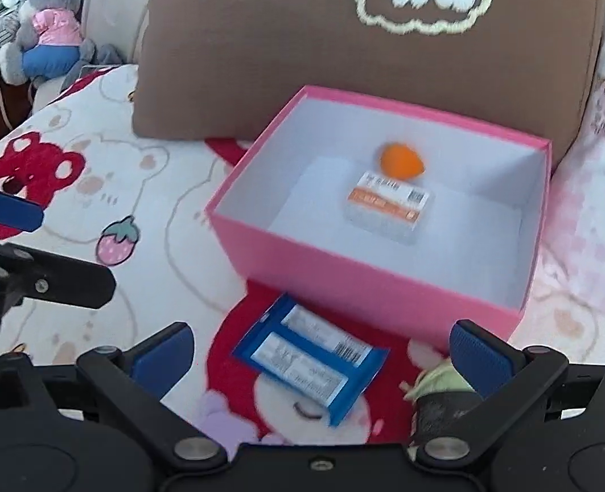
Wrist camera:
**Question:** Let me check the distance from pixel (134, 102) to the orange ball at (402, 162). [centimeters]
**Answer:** 40.8cm

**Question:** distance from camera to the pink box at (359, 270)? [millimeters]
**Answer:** 308mm

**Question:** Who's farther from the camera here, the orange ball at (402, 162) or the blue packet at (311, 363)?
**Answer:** The orange ball

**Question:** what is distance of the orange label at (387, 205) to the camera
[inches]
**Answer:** 16.5in

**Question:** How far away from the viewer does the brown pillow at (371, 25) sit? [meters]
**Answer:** 0.387m

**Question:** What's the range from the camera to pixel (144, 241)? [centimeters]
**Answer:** 47.5cm

